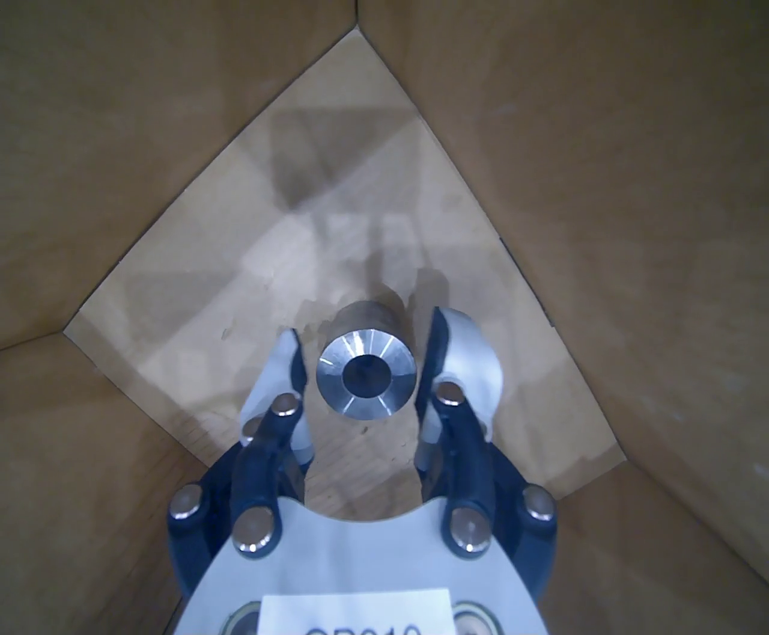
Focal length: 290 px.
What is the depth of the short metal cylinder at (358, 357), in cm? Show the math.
Actual span ≈ 3.6 cm
Edge pixels: (325, 346), (415, 377)
Apparent span = sqrt((415 - 325)^2 + (377 - 346)^2) = 95 px
Depth = focal length * actual span / apparent span = 290 * 3.6 / 95 = 11.0 cm
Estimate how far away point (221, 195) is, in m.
0.14
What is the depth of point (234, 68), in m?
0.09
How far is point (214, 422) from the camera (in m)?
0.17
